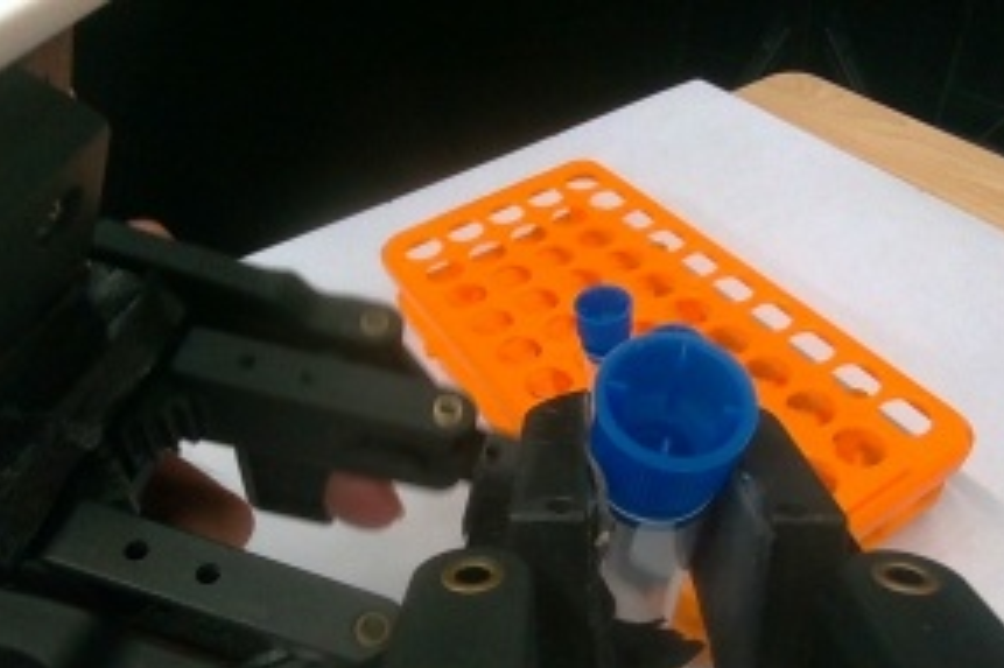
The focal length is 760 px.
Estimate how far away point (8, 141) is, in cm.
9.2
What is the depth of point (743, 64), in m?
1.48
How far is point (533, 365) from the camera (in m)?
0.29
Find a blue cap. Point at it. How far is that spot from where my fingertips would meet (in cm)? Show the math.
Where the fingertips would meet: pixel (628, 462), depth ≈ 11.2 cm
Blue cap: pixel (676, 393), depth ≈ 9.9 cm
Ahead = object depth - fingertip depth = 9.9 - 11.2 = -1.3 cm
Right of the fingertips ≈ 0.5 cm
Down from the fingertips ≈ -1.0 cm
Straight-line distance = √(ahead² + right² + down²) = √((-1.3)² + 0.5² + (-1.0)²) = 1.7 cm
